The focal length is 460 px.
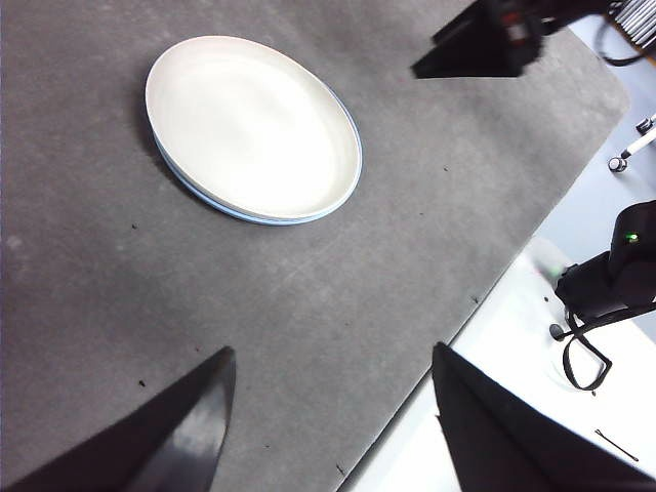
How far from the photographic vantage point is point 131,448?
0.250 feet

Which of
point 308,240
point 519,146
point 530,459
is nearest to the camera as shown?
point 530,459

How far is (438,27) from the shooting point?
678 millimetres

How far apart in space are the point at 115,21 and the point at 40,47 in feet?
0.256

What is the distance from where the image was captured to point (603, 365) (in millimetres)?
506

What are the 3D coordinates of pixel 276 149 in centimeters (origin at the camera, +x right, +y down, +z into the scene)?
(-5.9, -9.6, 45.8)

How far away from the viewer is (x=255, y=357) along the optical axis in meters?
0.366

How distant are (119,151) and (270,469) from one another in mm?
282

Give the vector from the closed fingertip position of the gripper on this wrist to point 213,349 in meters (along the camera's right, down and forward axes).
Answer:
(-0.094, 0.049, 0.232)

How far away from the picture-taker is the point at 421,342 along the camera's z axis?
433mm

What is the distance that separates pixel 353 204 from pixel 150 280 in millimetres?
209

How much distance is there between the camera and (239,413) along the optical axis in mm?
343

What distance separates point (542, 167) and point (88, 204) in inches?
21.53

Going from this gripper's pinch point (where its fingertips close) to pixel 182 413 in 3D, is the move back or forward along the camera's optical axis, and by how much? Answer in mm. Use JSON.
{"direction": "back", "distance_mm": 35}

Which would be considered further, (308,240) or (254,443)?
(308,240)

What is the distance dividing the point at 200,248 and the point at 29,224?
0.121 metres

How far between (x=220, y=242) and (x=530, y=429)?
0.344 m

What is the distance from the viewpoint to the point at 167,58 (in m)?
0.423

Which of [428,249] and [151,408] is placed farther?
[428,249]

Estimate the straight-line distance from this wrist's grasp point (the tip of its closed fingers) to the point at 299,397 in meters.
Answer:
0.260

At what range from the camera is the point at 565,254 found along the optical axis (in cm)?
56.5

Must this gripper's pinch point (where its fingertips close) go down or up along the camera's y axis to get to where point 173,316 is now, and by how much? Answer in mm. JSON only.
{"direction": "down", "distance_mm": 23}

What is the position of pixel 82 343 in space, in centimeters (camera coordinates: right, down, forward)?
(-17.4, 6.7, 32.1)

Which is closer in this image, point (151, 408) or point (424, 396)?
point (151, 408)

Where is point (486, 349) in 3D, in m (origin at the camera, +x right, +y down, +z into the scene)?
(0.147, 0.100, 0.456)

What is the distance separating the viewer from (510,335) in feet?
1.561

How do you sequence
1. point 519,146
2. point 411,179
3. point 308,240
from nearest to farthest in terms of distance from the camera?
point 308,240
point 411,179
point 519,146
